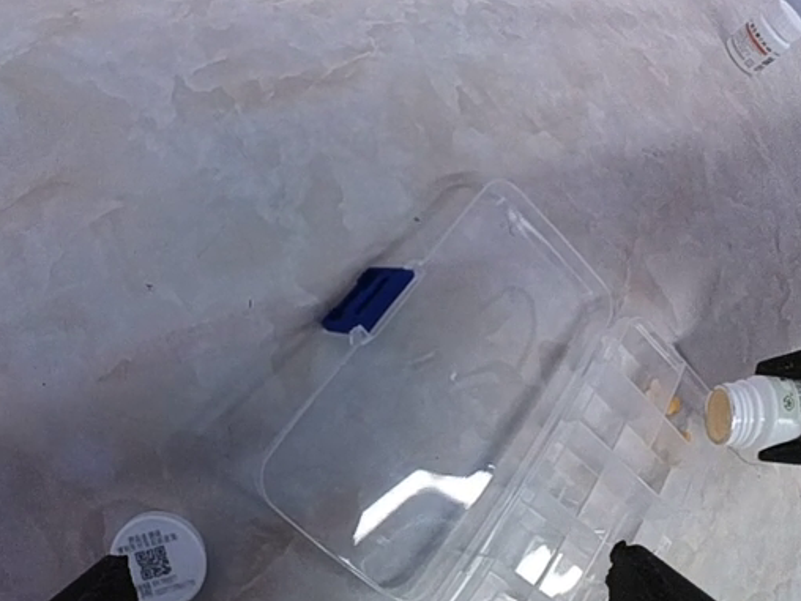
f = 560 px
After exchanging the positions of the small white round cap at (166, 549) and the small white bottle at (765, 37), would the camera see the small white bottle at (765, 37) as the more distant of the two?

No

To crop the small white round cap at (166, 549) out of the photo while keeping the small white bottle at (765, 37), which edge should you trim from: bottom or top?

Bottom

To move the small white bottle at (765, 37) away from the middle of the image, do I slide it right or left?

Right

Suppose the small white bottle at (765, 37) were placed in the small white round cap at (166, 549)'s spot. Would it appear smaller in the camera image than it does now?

No

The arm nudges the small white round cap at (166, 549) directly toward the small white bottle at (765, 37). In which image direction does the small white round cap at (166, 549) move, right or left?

Right

